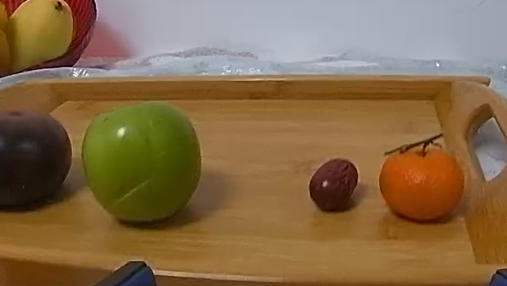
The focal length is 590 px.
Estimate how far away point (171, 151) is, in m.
0.26
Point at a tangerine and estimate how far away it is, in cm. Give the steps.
Position in the image: (419, 179)
Endpoints: (381, 193), (461, 172)
Size in pixels = √((461 - 381)² + (193 - 172)²) = 83 px
True size ≈ 3.9 cm
Depth = focal length · true size / size in pixels = 590 · 3.9 / 83 = 27.7 cm
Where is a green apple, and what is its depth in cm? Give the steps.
Position in the image: (141, 151)
Endpoints: (132, 104), (151, 221)
Size in pixels = √((151 - 132)² + (221 - 104)²) = 119 px
True size ≈ 5.5 cm
Depth = focal length · true size / size in pixels = 590 · 5.5 / 119 = 27.3 cm
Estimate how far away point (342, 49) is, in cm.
74.8
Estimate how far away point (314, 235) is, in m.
0.27
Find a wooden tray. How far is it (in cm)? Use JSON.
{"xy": [311, 251], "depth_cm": 25.6}
